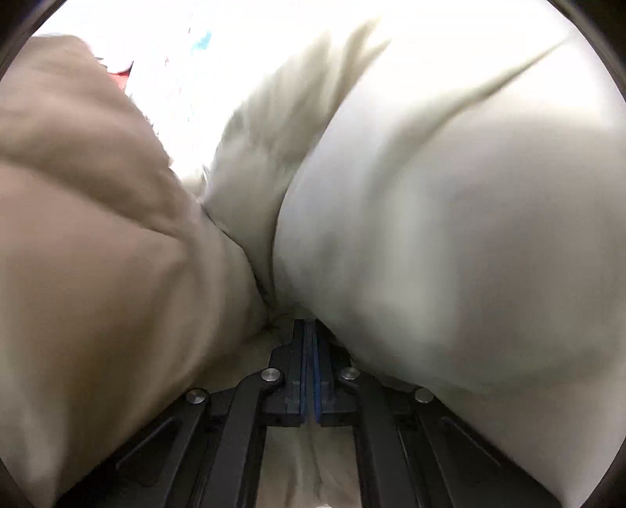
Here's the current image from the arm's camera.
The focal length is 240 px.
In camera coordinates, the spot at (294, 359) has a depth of 3.5 inches.
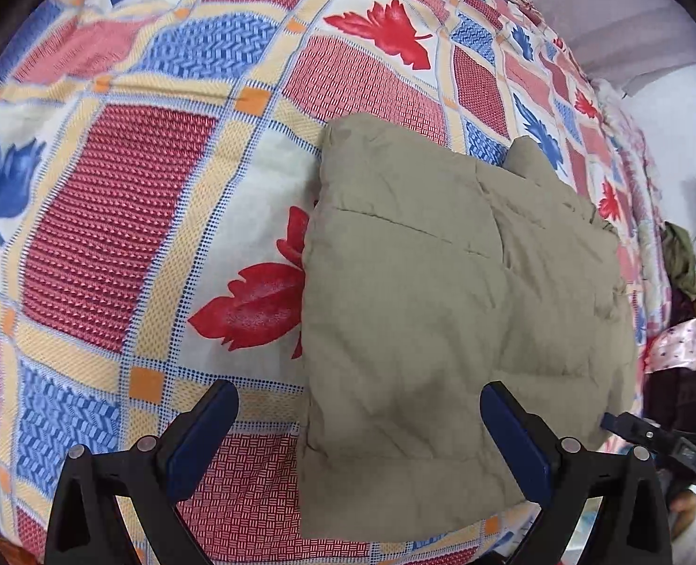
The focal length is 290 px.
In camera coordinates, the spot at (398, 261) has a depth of 5.4 inches.
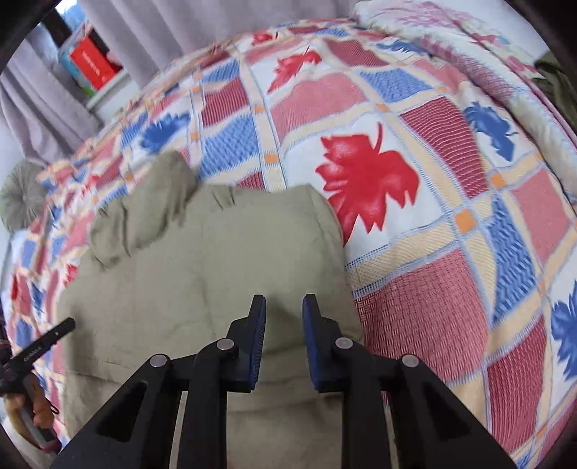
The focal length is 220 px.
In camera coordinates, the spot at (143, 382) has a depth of 2.2 inches.
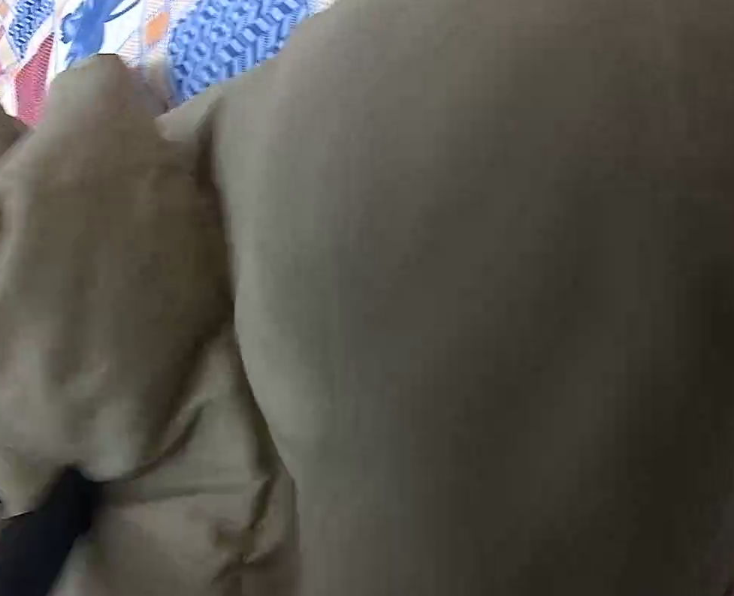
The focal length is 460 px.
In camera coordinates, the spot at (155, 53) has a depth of 8.7 inches.
